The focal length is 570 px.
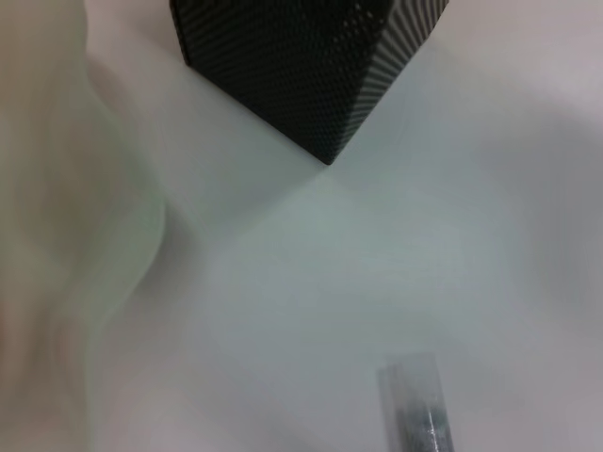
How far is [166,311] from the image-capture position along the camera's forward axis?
210 millimetres

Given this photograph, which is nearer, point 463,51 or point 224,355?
point 224,355

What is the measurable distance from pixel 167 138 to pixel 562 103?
0.161 m

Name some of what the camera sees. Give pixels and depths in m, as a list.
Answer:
- pen holder [310,65]: 0.171 m
- knife [415,410]: 0.207 m

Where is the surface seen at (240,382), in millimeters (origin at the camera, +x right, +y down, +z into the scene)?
(-20, 55, 206)

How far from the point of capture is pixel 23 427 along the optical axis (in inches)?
7.41

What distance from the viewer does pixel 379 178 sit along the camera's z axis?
0.741 ft

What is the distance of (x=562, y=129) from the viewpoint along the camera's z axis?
235 millimetres

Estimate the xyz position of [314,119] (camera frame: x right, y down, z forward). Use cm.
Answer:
(0.6, -3.8, 19.8)

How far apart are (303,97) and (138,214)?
2.58 inches

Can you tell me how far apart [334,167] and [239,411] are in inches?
3.87

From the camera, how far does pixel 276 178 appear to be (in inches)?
8.79

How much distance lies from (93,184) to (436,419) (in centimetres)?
14.4

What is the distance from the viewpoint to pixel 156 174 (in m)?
0.221

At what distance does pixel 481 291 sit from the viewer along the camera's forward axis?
21.8 centimetres

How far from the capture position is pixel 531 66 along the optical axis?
0.241 metres
